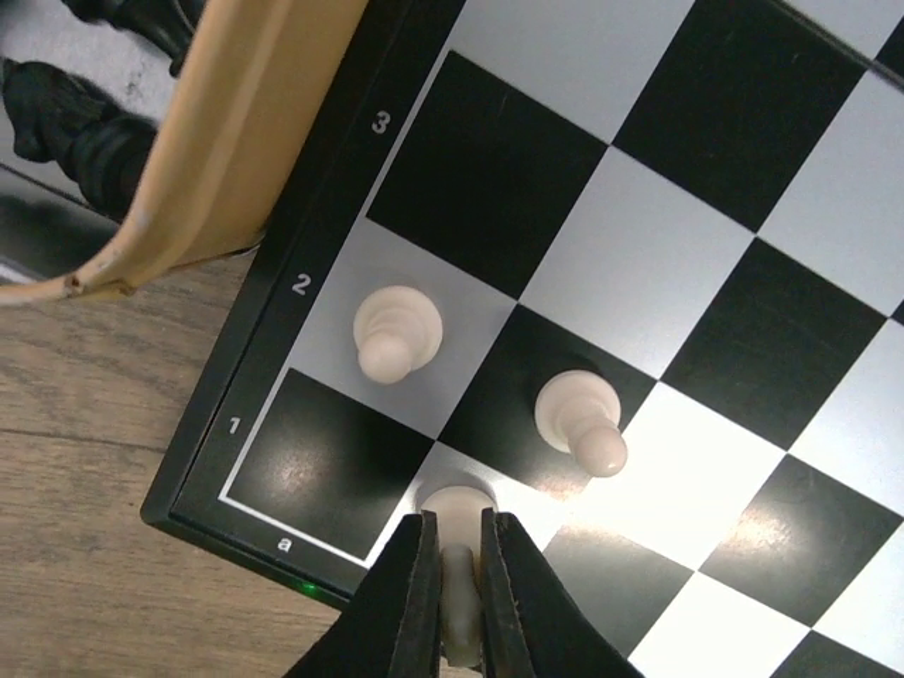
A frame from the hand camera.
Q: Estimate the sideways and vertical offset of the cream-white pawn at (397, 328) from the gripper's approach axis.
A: Left: 1.0 centimetres, up: 3.7 centimetres.
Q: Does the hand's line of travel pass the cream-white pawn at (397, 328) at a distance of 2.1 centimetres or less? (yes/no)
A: No.
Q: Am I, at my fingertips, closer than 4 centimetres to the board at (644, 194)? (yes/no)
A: No.
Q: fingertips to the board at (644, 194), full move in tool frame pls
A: Right: 3.3 centimetres, up: 5.4 centimetres, forward: 2.8 centimetres.
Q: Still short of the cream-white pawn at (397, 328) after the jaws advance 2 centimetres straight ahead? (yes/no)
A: No.
